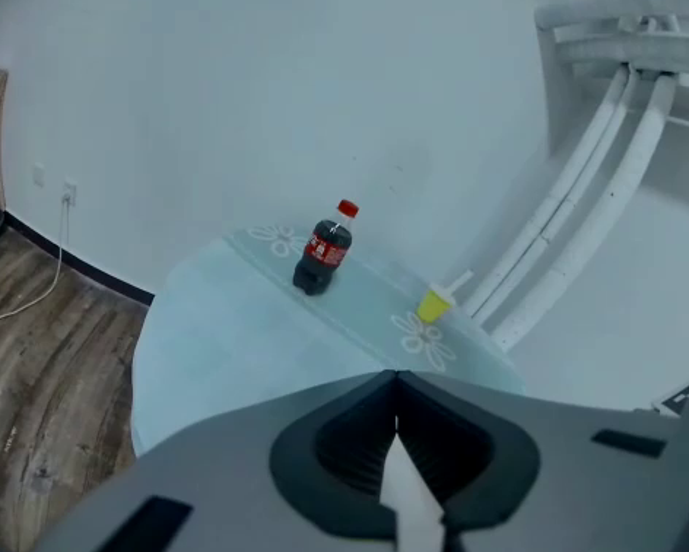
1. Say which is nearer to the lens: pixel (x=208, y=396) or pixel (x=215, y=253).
pixel (x=208, y=396)
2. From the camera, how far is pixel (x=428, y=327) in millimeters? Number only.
470
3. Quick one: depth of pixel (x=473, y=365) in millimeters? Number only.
416
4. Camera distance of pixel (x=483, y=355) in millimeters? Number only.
479
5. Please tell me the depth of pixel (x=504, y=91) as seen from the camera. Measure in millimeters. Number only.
572
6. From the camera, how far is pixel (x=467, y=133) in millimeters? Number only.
675
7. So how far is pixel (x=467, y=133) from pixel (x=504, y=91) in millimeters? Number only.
265
